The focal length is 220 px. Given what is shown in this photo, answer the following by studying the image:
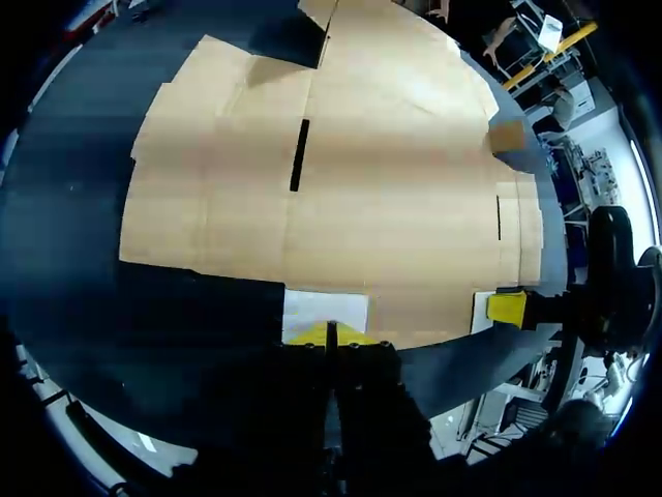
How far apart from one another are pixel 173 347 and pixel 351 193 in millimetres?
131

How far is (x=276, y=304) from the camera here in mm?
103

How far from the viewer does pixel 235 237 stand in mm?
100

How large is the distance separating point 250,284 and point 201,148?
0.268 ft

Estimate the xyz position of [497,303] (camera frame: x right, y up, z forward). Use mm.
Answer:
(137, -51, 139)

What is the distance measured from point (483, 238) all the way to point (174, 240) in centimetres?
22.1

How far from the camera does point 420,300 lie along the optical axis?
127mm

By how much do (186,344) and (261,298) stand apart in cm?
4.9

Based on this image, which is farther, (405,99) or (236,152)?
(405,99)

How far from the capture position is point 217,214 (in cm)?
9.8

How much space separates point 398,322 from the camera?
121mm

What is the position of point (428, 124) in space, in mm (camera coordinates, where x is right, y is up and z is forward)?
(85, 105, 160)

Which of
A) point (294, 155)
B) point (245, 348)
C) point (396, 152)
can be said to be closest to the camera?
point (245, 348)

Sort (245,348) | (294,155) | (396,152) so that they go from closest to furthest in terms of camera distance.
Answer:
(245,348) → (294,155) → (396,152)

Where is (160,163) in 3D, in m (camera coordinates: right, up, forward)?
(-0.098, 0.046, 0.090)

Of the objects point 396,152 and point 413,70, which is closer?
point 396,152

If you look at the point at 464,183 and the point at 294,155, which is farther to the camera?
the point at 464,183

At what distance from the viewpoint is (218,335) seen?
91 millimetres

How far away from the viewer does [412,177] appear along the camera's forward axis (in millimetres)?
140

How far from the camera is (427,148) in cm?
15.2

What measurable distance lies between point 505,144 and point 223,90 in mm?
274

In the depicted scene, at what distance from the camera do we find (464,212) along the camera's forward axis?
0.153 m

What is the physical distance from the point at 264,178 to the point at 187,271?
2.47 inches
